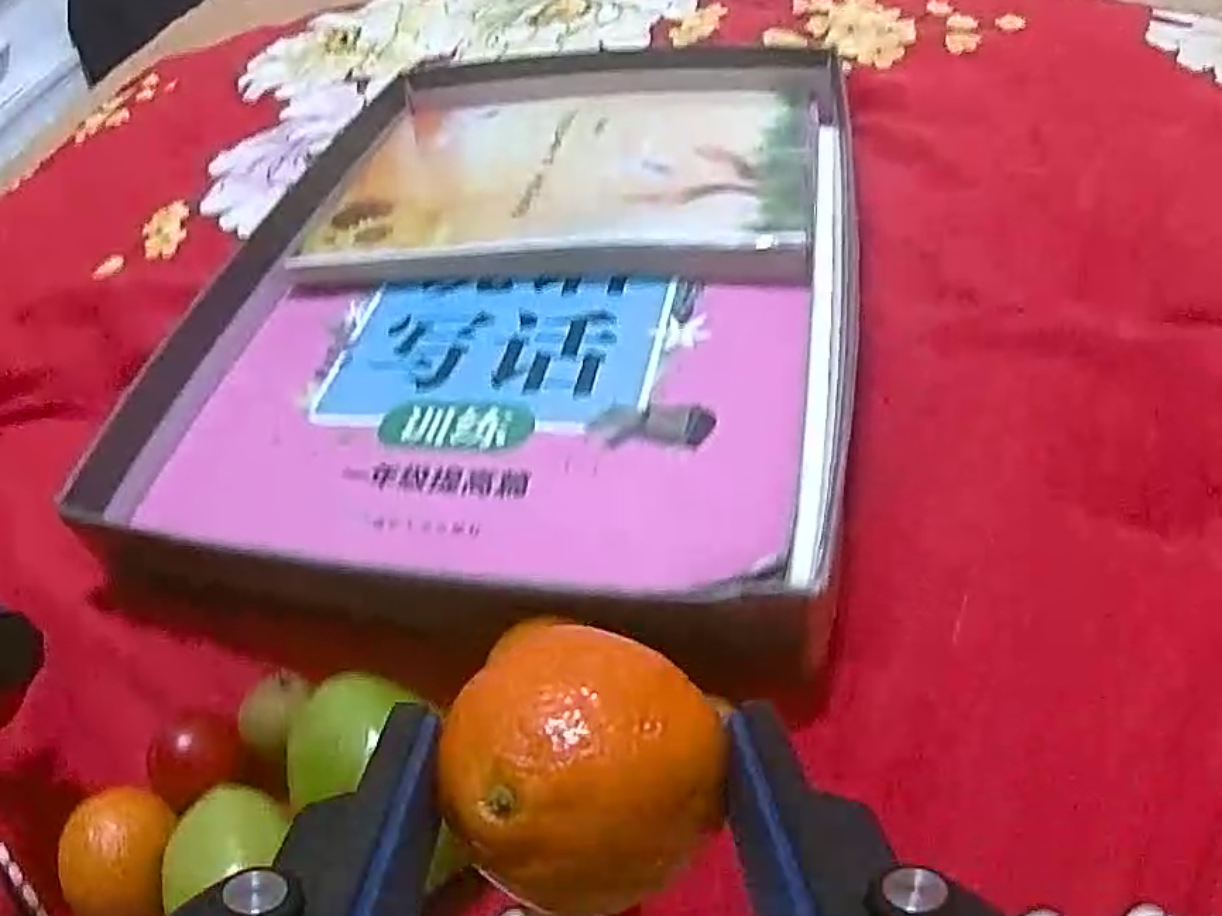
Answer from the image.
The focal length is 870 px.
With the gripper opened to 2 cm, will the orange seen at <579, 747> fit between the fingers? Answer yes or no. no
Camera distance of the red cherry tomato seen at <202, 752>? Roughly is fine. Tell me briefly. Estimated at 19 cm.
